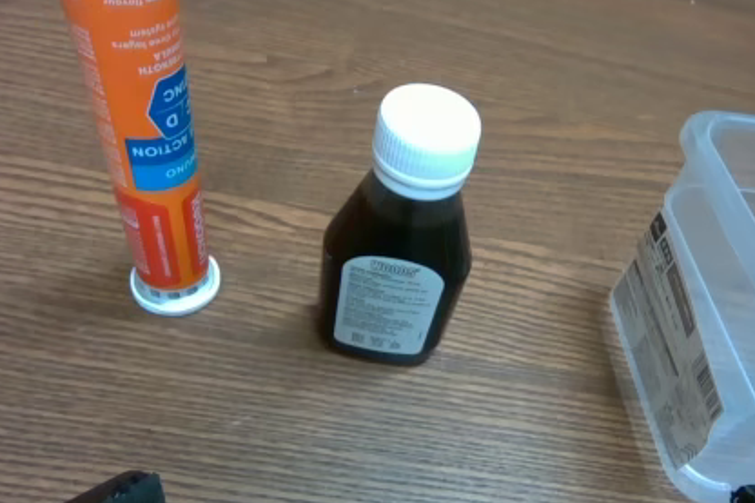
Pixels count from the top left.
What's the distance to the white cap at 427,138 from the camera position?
About 15.9 cm.

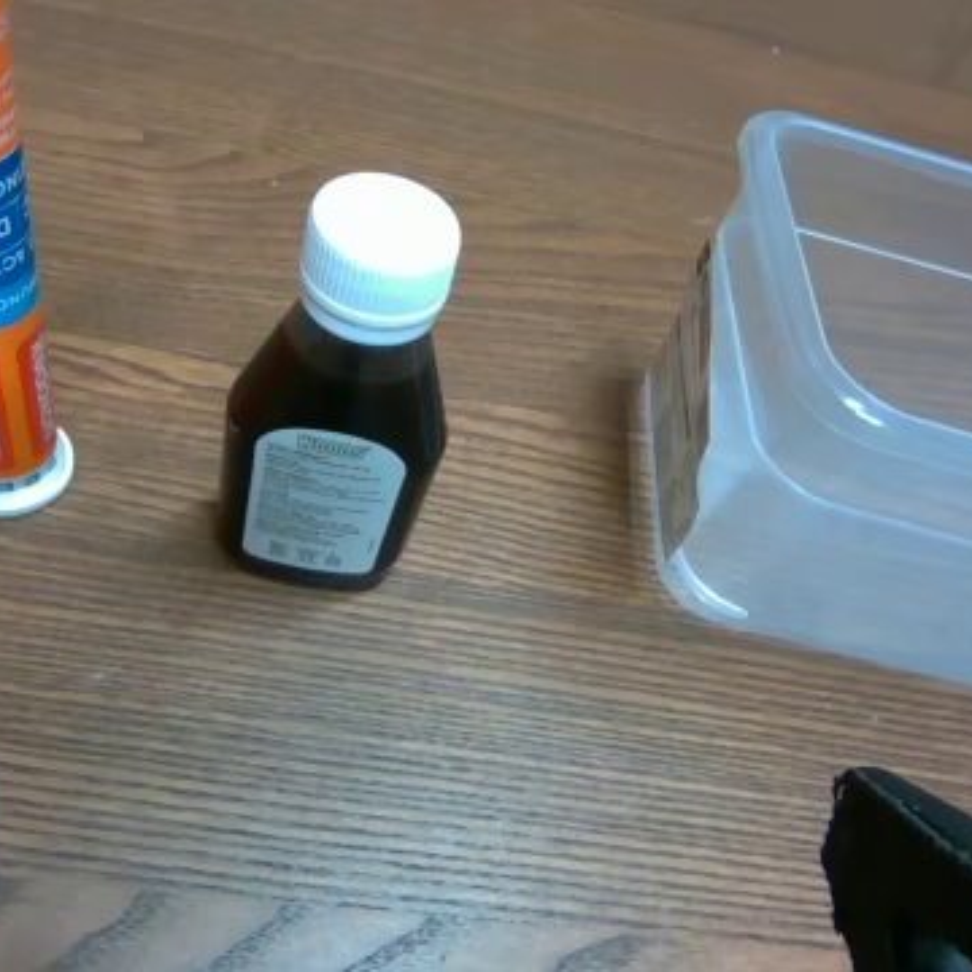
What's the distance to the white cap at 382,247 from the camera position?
About 16.0 cm.

